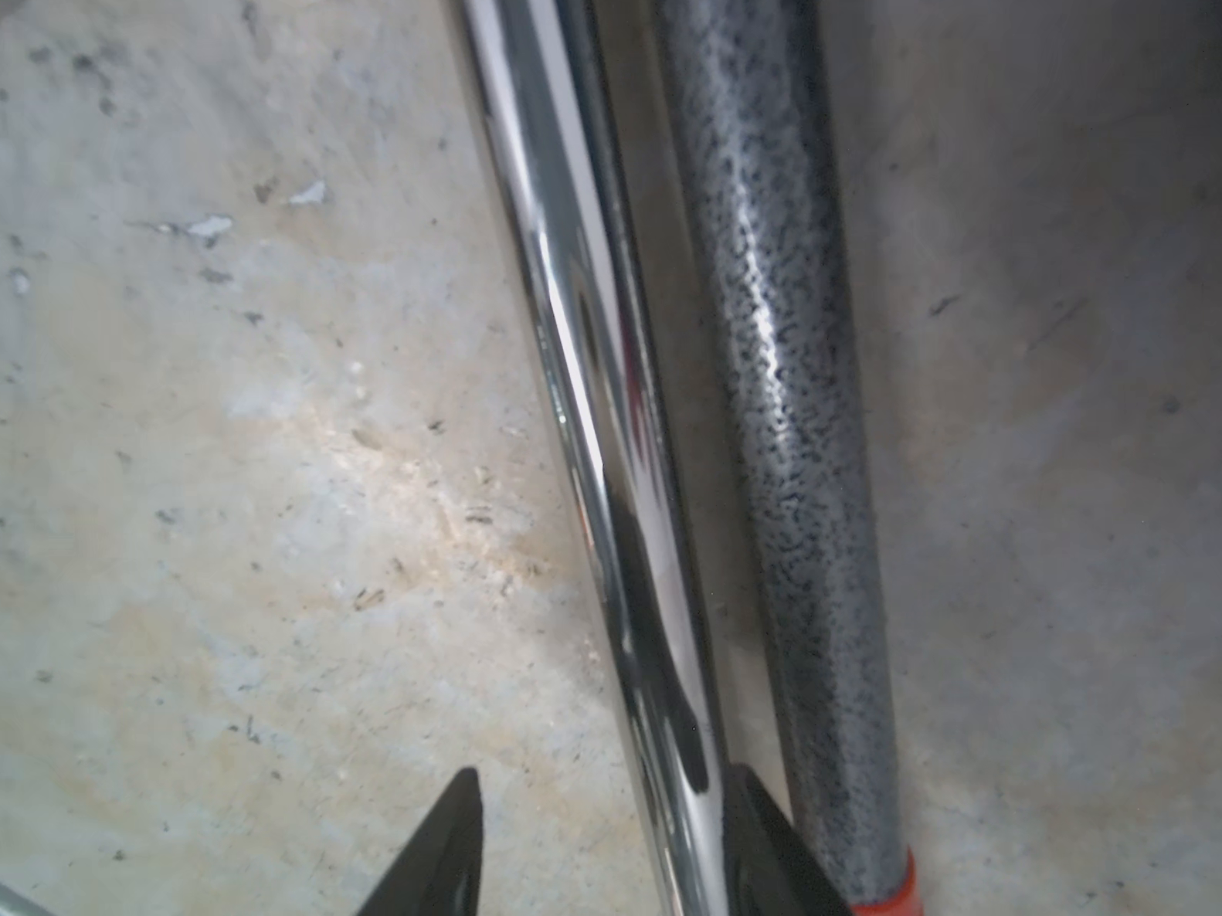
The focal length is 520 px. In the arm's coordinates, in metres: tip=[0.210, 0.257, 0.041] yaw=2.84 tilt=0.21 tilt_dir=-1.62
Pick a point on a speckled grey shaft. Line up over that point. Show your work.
Speckled grey shaft: at (738, 39)
Spot straight below the gripper: (613, 743)
Error right in the picture ≈ 0.015 m
Error up in the picture ≈ 0.106 m
Picture right, in the arm's axes = (cos(yaw), sin(yaw)) = (cos(2.84), sin(2.84)) = (-0.955, 0.297)
Picture up, in the arm's axes = (-sin(yaw), cos(yaw)) = (-0.297, -0.955)
Move = error right × picture right + error up × picture up = 0.015 × (-0.955, 0.297) + 0.106 × (-0.297, -0.955) = (-0.046, -0.097) m
Goal = tip + move = (0.210, 0.257) + (-0.046, -0.097) = (0.164, 0.160) m
Distance to move = √((-0.046)² + (-0.097)²) = 0.107 m
Lined up already (within 0.02 m)? 0.107 ≥ 0.02, so no
